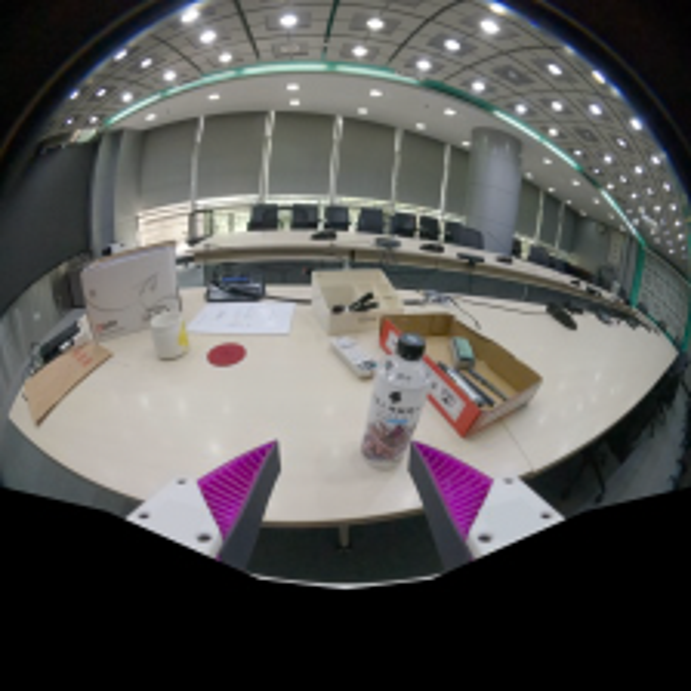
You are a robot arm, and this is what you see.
Where in the image can you see an open cardboard box? Write "not visible" for anything that's not in the picture.
Answer: (479, 377)
Find a white cup and give the pixel. Write "not visible" for anything that's not in the picture.
Answer: (171, 334)
Need to know the nearer one: the red round coaster or point (525, 208). Write "not visible" for anything that's not in the picture.
Answer: The red round coaster.
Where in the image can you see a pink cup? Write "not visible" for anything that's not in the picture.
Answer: not visible
